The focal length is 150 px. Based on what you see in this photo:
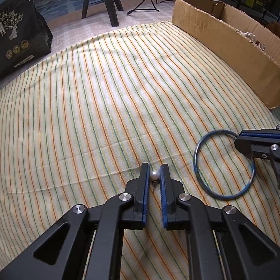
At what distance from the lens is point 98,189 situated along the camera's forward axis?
11.9 centimetres

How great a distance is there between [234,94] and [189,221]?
0.539 ft

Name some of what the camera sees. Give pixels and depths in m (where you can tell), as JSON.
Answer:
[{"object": "striped cloth", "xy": [80, 113], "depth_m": 0.147}, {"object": "cardboard box", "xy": [237, 50], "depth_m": 0.141}, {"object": "small white pearl earring", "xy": [154, 175], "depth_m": 0.119}, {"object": "black printed bag", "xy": [1, 50]}]

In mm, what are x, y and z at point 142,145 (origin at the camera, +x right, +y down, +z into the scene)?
(2, 5, 133)

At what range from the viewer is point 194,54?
0.606 feet

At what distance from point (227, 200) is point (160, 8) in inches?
17.32

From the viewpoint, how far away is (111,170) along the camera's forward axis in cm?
12.5

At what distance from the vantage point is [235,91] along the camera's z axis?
15.8 centimetres

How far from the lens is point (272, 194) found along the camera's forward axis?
0.107 meters

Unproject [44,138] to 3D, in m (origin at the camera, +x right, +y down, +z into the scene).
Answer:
(-0.103, 0.001, 0.137)

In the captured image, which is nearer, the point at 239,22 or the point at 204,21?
the point at 204,21

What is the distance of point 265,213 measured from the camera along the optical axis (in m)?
0.100

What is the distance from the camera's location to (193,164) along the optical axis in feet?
0.411

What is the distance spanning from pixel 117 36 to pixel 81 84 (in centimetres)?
11.3

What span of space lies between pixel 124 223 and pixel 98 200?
0.053 meters

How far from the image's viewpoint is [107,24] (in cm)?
23.6

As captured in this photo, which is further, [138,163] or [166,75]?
[166,75]

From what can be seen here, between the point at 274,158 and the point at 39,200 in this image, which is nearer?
the point at 274,158
